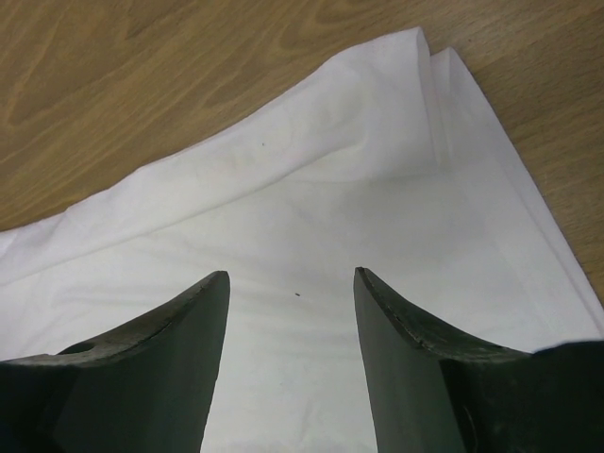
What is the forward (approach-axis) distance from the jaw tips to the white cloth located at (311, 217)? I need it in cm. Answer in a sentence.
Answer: The forward offset of the white cloth located at (311, 217) from the gripper's fingertips along the gripper's pointing direction is 6.4 centimetres.
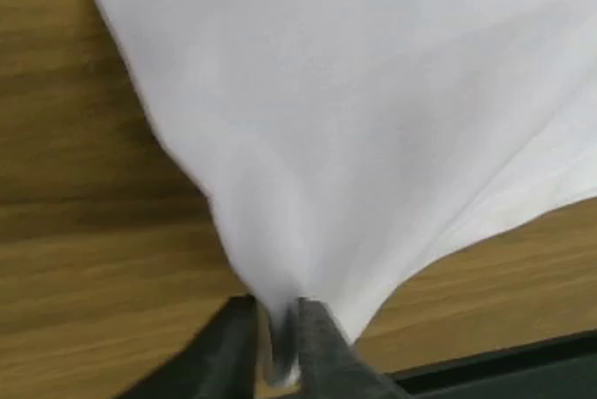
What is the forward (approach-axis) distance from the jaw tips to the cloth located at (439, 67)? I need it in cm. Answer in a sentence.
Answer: The forward offset of the cloth located at (439, 67) from the gripper's fingertips along the gripper's pointing direction is 3.9 centimetres.
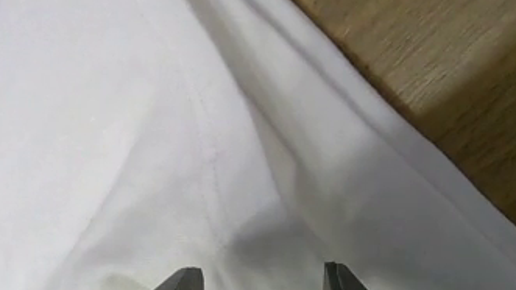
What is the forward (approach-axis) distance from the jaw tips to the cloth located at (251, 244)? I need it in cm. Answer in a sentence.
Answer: The forward offset of the cloth located at (251, 244) from the gripper's fingertips along the gripper's pointing direction is 2.1 centimetres.
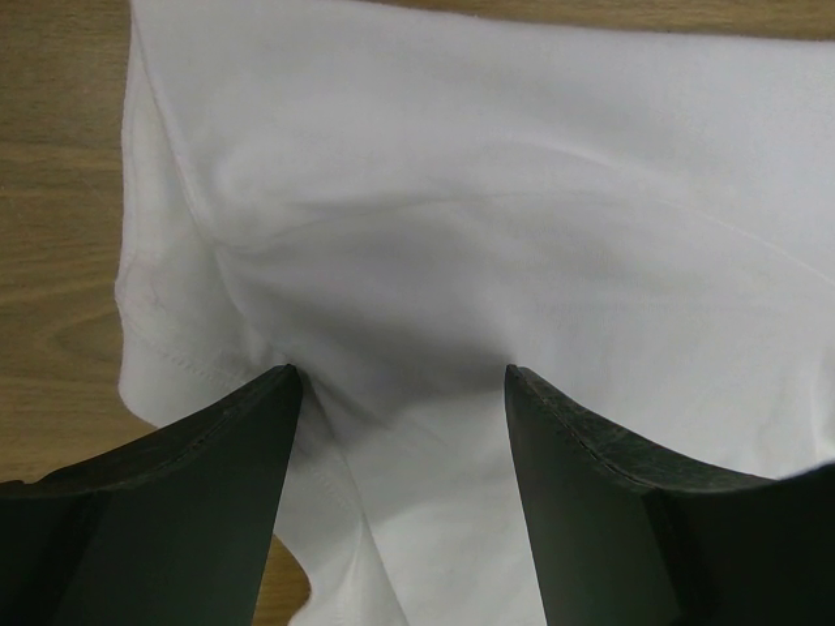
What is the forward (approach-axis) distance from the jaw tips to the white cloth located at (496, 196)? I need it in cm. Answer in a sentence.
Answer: The forward offset of the white cloth located at (496, 196) from the gripper's fingertips along the gripper's pointing direction is 3.1 centimetres.
